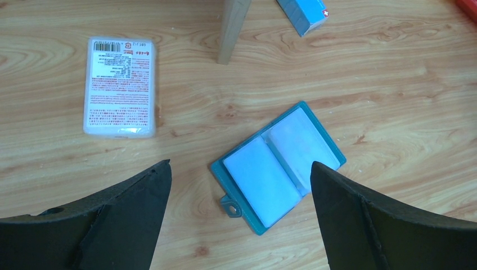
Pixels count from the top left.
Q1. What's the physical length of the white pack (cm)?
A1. Tip to tip, the white pack measures about 11.1 cm.

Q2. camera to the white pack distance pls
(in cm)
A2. The distance between the lens and the white pack is 26.0 cm.

